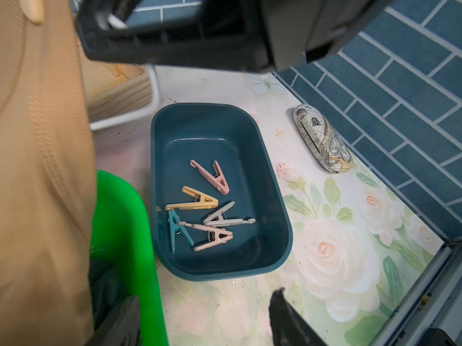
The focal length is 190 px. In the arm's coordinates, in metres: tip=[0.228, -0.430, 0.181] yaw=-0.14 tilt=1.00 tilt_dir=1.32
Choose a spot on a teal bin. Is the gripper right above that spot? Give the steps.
Teal bin: at (202, 144)
Going straight down, the gripper lands at: (178, 302)
Offset right in the image ≈ 0.027 m
Offset up in the image ≈ 0.231 m
Image right, in the arm's axes = (cos(yaw), sin(yaw)) = (cos(-0.14), sin(-0.14)) = (0.990, -0.140)
Image up, in the arm's axes = (-sin(yaw), cos(yaw)) = (0.140, 0.990)
Move = offset right × image right + offset up × image up = 0.027 × (0.990, -0.140) + 0.231 × (0.140, 0.990) = (0.059, 0.225) m
Goal = tip + move = (0.228, -0.430) + (0.059, 0.225) = (0.287, -0.205) m
Distance to move = √(0.059² + 0.225²) = 0.233 m
Lined up (within 0.02 m)? 0.233 ≥ 0.02, so no
